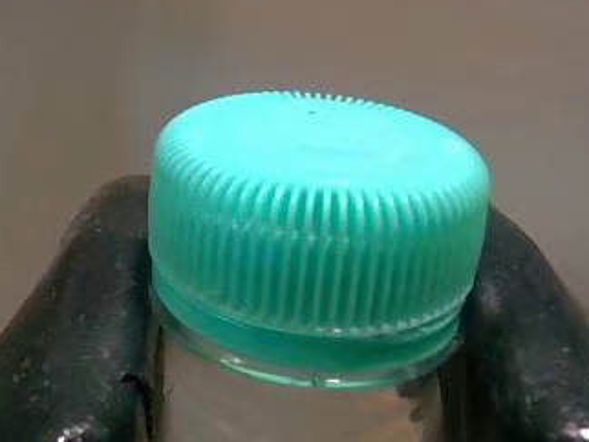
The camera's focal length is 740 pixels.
Depth of the spot at (423, 336) from the viewer? (Unit: meters) Reply in plain English.
Answer:
The distance from the camera to the spot at (423, 336) comes out to 0.066 m.
For this image, determine the depth of the spot at (110, 371). (Unit: meters) Reply in plain English.
Answer:
In camera coordinates, the spot at (110, 371) has a depth of 0.059 m.
Between the spot at (423, 336) and the spot at (562, 347), how far is it? (Unit: meters) Reply in plain English.
Answer:
The distance of the spot at (562, 347) from the spot at (423, 336) is about 0.011 m.
Depth estimate for the spot at (396, 329), please. (Unit: meters) Reply in plain English.
Answer:
The camera depth at the spot at (396, 329) is 0.064 m.
what depth is the spot at (480, 368) at
(Unit: meters) Reply in plain English.
Answer:
The distance from the camera to the spot at (480, 368) comes out to 0.066 m.
